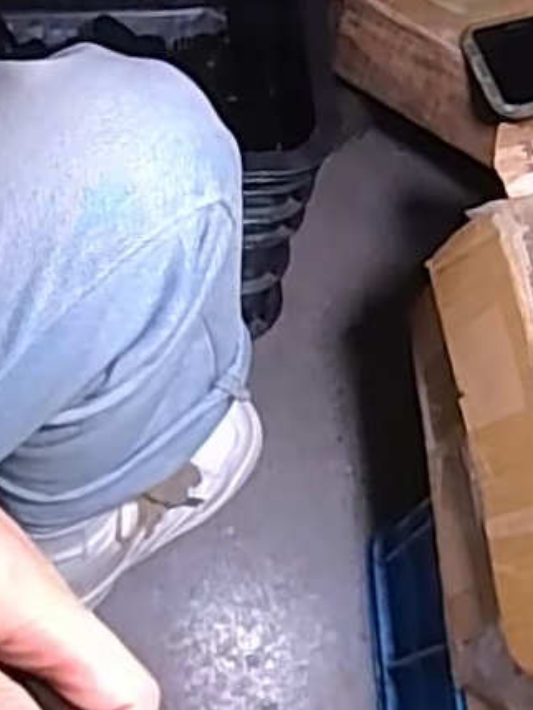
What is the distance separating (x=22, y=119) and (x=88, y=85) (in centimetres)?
3.2

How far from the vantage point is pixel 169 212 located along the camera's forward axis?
459 millimetres

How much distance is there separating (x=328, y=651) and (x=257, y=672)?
5.4 centimetres

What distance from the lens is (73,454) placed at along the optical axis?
0.599 metres

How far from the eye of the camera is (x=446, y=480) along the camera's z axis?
0.636 m

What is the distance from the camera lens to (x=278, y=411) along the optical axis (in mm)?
895

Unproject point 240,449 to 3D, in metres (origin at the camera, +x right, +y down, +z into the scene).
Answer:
(-0.020, 0.068, 0.834)

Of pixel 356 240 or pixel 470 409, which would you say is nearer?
pixel 470 409

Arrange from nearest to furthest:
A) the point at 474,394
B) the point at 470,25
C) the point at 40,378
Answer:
the point at 40,378
the point at 474,394
the point at 470,25

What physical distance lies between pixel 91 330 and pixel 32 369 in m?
0.032

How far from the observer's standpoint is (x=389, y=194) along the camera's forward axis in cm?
95.8

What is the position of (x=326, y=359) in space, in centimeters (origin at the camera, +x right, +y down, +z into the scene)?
(5.0, 0.2, 91.0)

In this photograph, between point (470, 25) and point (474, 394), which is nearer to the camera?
point (474, 394)

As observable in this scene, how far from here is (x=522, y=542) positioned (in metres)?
0.540

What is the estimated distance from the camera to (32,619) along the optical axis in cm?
31.1

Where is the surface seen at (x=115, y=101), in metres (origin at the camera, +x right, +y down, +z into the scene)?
(-0.065, -0.108, 0.446)

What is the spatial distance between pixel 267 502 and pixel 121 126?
0.483 m

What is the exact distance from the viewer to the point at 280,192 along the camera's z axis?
0.683 metres

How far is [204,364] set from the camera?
2.143 ft

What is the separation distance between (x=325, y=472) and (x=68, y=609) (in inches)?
22.50

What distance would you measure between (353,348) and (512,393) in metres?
0.368

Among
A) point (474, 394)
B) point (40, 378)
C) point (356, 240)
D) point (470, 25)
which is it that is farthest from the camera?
point (356, 240)
